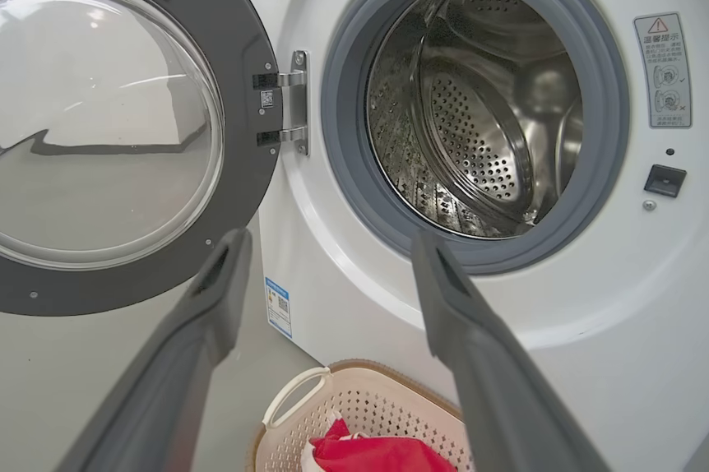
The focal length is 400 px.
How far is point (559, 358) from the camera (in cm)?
40.0
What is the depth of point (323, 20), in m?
0.506
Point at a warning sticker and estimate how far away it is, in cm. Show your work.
Position in the image: (660, 37)
Edges: (657, 15), (674, 127)
Span in pixels = sqrt((674 - 657)^2 + (127 - 15)^2) = 113 px
Real span ≈ 8.5 cm
Distance = focal length * real span / span in pixels = 400 * 8.5 / 113 = 30.1 cm
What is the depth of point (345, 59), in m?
0.503
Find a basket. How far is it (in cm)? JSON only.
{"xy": [386, 407], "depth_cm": 58.1}
